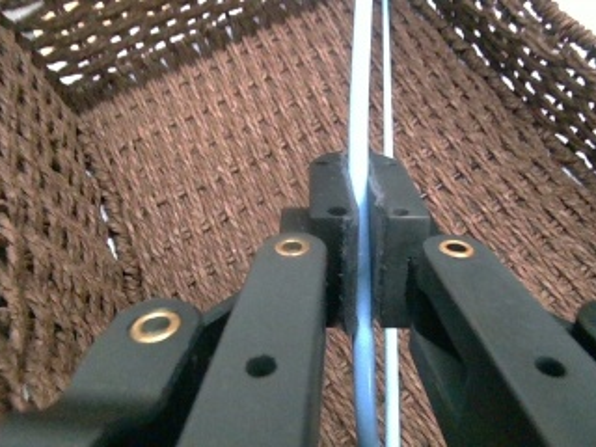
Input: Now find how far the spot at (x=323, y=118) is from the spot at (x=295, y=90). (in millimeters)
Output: 29 mm
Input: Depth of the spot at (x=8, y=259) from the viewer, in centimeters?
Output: 11.8 cm
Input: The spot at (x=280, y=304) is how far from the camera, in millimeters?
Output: 65 mm
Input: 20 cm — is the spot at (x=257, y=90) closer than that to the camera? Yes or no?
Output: no
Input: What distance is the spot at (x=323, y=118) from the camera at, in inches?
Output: 9.8 in
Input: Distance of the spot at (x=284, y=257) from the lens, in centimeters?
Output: 7.6 cm
